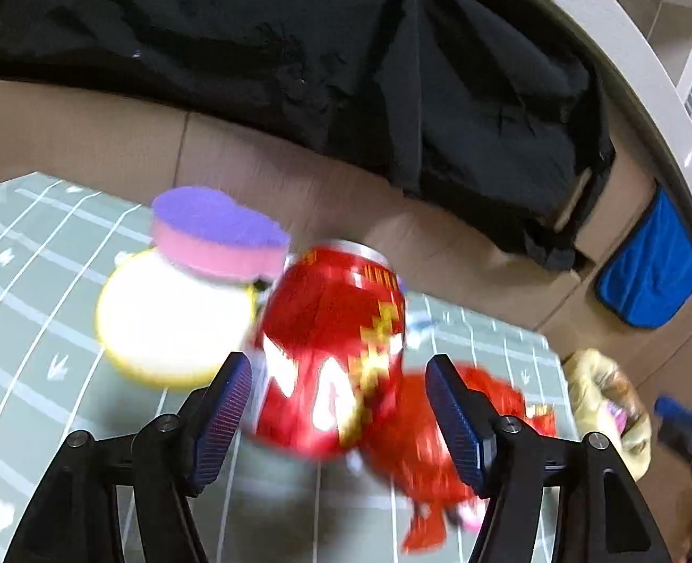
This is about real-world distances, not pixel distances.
How far is it from the spot at pixel (400, 353) over to the spot at pixel (77, 351)? Reply in plain English.
Straight-line distance, the spot at pixel (400, 353) to the spot at pixel (77, 351): 18.7cm.

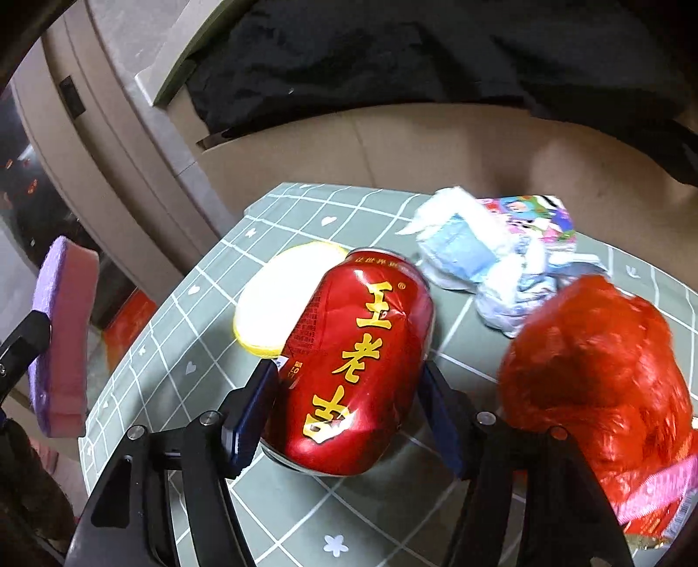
How far is it from the spot at pixel (342, 407) over to the spot at pixel (462, 207)? Reply in plain English.
Straight-line distance, the spot at pixel (342, 407) to the spot at pixel (462, 207): 11.8cm.

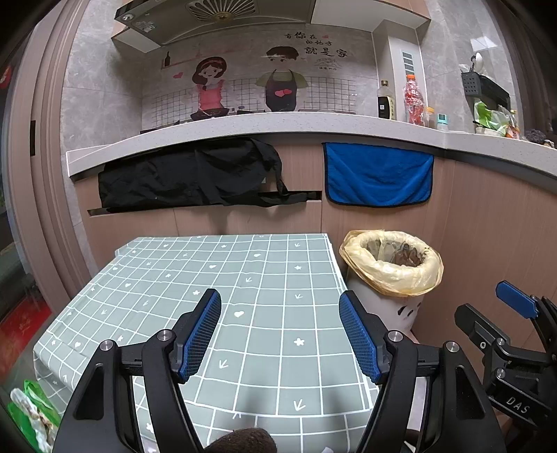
How far is it from the spot at pixel (366, 152) over to the spot at pixel (279, 254)? Reply in plain English.
Straight-line distance, the spot at pixel (366, 152) to the spot at pixel (279, 254): 35.8cm.

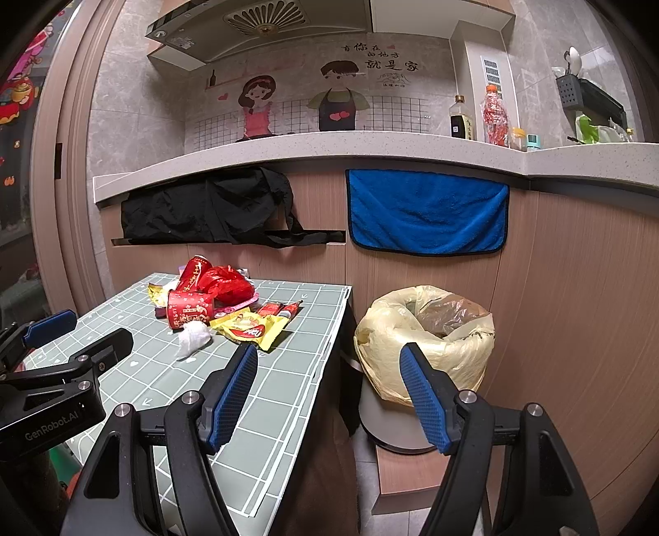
How far is it from the spot at pixel (294, 78) over to the spot at pixel (517, 357)? Reply in plain English.
Straight-line distance, the spot at pixel (294, 78) to the spot at pixel (517, 357): 133.2cm.

